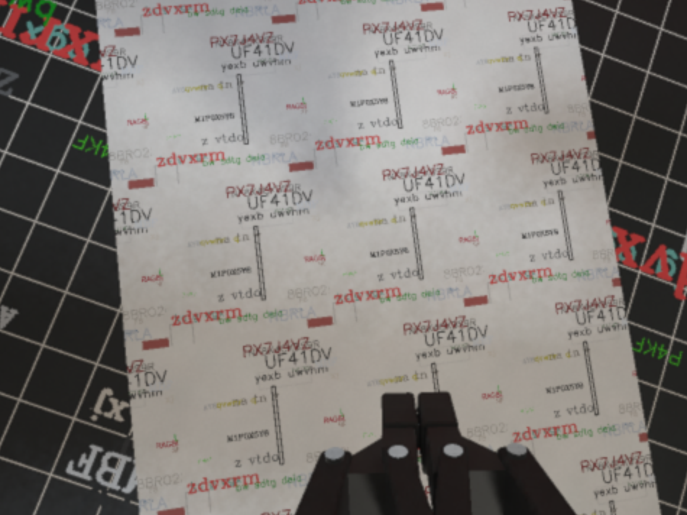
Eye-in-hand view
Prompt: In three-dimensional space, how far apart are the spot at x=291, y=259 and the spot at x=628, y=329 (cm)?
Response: 14.8 cm

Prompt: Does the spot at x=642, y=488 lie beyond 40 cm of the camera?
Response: No

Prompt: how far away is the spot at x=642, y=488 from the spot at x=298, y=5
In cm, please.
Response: 25.5 cm

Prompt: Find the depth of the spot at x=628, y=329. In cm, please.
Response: 21.2 cm

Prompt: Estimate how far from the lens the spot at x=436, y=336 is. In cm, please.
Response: 21.2 cm

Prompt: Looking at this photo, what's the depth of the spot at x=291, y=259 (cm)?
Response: 21.5 cm

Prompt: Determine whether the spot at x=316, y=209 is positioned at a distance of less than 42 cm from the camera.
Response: Yes

